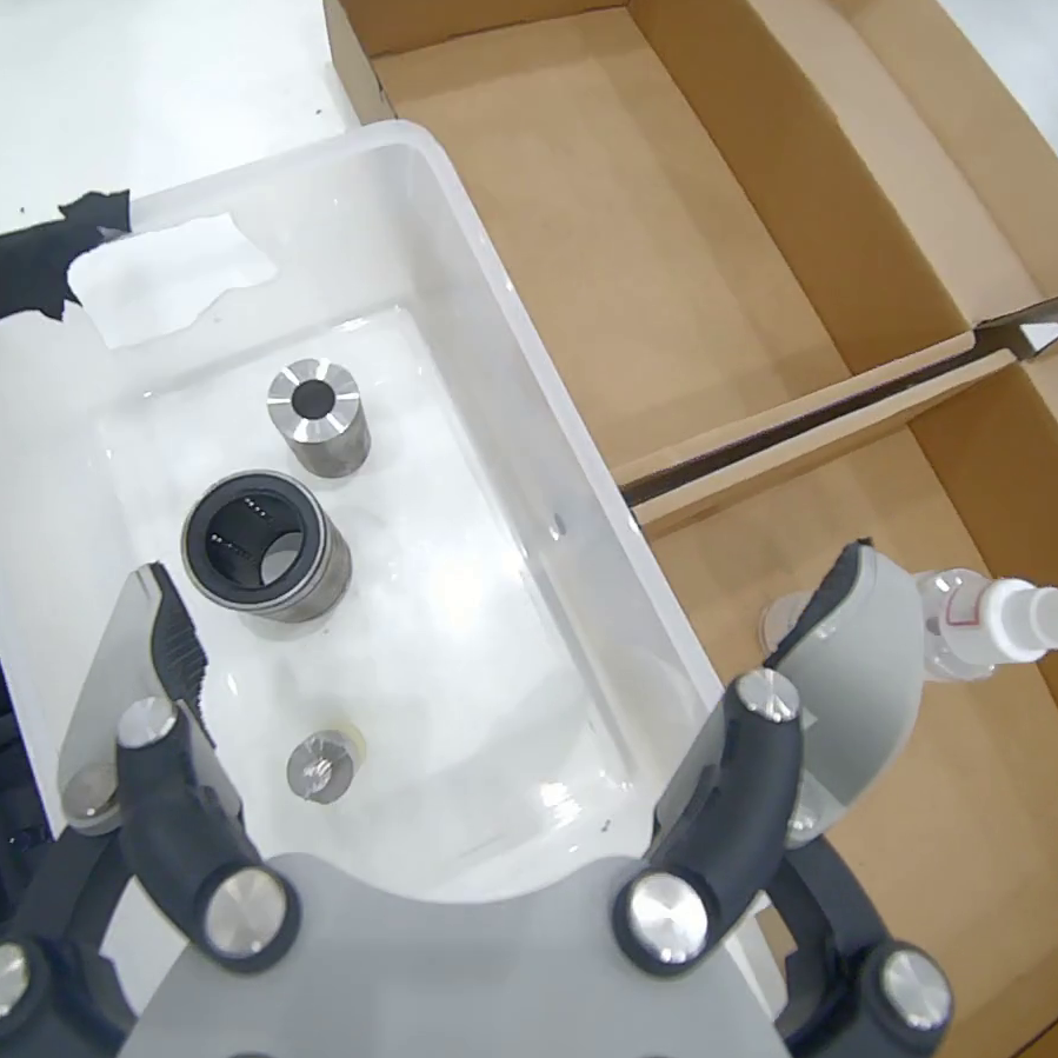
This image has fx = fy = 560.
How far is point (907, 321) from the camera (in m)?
0.269
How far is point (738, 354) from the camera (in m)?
0.305
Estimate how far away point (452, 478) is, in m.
0.282
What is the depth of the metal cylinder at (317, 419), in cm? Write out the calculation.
Actual size ≈ 3.5 cm
Opposite edges: (284, 436), (361, 398)
Apparent size = √((361 - 284)² + (436 - 398)²) = 86 px
Distance from the camera = focal length × actual size / apparent size = 560 × 3.5 / 86 = 22.8 cm
